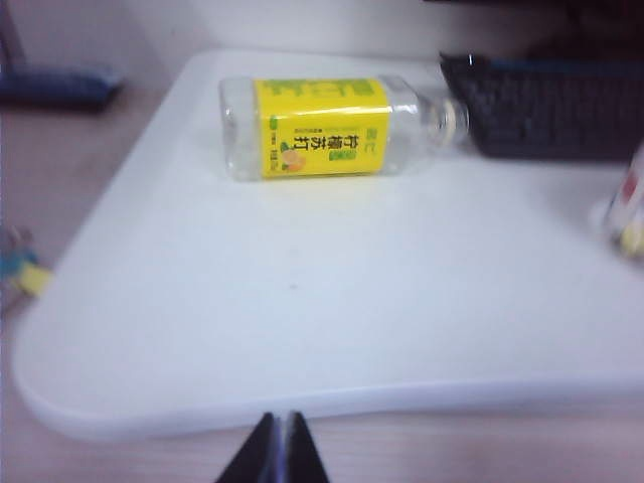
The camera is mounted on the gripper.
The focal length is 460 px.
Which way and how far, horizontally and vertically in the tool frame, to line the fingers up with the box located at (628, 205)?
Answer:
0.188 m to the right, 0.036 m down
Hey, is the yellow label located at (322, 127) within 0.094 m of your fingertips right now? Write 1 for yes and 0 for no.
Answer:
0
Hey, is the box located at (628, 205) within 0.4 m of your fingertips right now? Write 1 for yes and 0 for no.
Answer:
1
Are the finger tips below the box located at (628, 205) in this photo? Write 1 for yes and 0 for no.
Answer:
1
